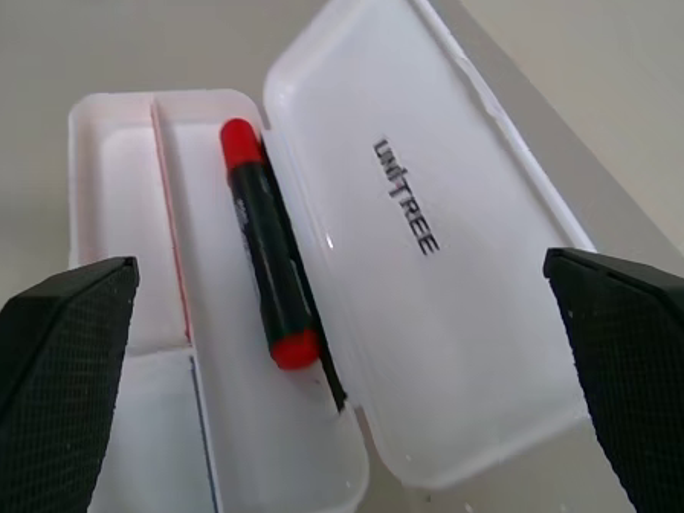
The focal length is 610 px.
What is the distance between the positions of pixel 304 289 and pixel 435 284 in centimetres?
5.5

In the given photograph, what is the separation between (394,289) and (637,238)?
159mm

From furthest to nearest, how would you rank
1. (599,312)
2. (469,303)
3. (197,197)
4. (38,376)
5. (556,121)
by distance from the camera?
(556,121), (197,197), (469,303), (599,312), (38,376)

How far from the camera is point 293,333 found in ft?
0.714

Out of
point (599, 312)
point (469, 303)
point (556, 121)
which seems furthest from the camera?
point (556, 121)

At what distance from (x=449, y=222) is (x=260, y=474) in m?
0.103

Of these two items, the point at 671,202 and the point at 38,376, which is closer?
the point at 38,376

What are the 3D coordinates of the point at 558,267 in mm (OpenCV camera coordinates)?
(36, 2, 103)

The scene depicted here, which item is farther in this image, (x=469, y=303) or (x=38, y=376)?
(x=469, y=303)

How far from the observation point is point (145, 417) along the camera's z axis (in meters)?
0.205

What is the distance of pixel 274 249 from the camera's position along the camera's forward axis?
0.238m

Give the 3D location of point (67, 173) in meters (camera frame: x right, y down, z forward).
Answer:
(-0.124, -0.037, 0.262)

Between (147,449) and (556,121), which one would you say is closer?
(147,449)

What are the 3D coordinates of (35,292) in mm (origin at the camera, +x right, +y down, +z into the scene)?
(-39, 5, 75)

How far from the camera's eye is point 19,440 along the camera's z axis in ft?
0.195

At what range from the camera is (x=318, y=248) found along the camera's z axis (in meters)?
0.245

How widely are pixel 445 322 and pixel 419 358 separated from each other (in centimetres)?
1.5

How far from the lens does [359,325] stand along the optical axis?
0.734 ft

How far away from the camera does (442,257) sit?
202 mm

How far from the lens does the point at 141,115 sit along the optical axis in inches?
11.00

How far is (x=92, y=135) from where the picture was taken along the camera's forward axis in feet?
0.900

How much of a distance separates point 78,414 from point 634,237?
295 mm
